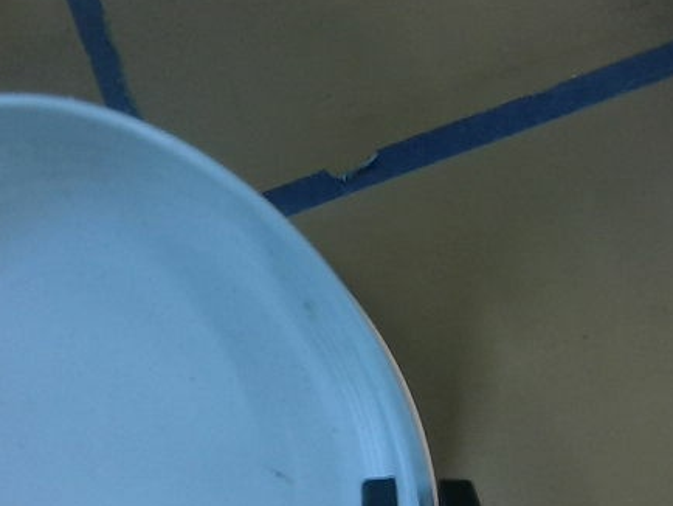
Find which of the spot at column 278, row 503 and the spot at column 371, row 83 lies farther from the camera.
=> the spot at column 371, row 83
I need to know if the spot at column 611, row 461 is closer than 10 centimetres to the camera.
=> no
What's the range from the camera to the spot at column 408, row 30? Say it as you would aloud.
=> twenty-two centimetres
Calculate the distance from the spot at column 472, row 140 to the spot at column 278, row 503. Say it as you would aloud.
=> twelve centimetres
